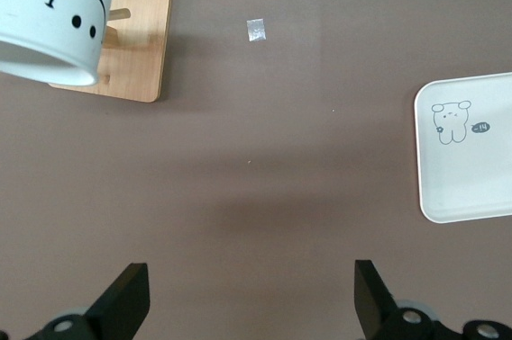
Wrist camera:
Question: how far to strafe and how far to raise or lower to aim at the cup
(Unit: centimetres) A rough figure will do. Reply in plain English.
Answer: Translate 13cm left and 14cm up.

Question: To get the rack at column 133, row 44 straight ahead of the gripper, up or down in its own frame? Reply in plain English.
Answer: Move up.

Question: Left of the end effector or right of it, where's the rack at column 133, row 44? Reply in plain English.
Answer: Left, that's it.

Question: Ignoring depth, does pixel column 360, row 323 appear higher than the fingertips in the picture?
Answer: No.

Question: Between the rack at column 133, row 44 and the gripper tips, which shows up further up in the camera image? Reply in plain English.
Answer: In the camera image, the rack at column 133, row 44 appears further up.

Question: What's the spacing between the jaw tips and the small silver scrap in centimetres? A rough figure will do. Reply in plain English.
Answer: Approximately 40cm.

